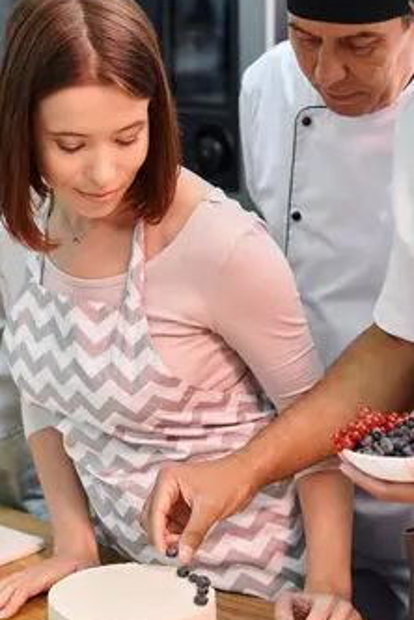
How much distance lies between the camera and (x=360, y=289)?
7.41 feet

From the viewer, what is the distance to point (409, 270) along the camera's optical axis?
5.92ft

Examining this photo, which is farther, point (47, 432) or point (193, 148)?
point (193, 148)

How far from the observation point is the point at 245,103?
2526 mm

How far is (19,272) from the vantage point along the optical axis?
2.06 meters

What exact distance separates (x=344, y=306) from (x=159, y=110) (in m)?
0.57

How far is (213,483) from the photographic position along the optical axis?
175 cm

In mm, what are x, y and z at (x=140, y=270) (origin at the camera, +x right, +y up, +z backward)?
(-82, 49, -1872)

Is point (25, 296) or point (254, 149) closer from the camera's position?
point (25, 296)

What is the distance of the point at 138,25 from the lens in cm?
181

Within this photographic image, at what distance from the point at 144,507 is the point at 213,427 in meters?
0.21

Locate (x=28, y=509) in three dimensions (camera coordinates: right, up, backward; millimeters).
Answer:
(-291, -325, -2480)

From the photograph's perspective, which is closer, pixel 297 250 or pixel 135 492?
pixel 135 492

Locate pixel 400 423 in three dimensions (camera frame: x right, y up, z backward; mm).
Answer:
(192, -113, -1516)

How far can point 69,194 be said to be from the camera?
1829mm

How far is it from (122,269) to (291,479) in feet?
1.15

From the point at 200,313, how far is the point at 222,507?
0.25m

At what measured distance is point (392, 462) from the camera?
1429 mm

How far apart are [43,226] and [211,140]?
1.25 m

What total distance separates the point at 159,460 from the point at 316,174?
599mm

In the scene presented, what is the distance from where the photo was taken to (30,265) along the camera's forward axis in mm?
2011

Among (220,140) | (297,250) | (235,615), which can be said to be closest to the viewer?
(235,615)

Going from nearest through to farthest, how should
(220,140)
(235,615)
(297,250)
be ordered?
(235,615) → (297,250) → (220,140)
